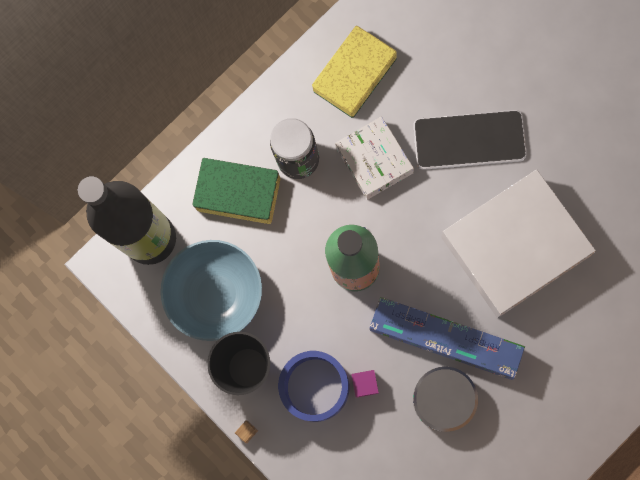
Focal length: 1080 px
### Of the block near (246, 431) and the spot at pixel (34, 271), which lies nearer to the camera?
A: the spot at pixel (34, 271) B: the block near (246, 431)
B

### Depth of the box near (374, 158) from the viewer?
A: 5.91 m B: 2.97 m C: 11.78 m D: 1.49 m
D

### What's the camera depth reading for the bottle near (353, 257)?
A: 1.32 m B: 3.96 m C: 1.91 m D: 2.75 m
A

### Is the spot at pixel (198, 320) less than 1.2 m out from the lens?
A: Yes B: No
B

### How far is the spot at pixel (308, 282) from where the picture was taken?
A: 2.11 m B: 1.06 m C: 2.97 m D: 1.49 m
D

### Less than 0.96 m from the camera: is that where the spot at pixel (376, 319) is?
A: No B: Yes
A

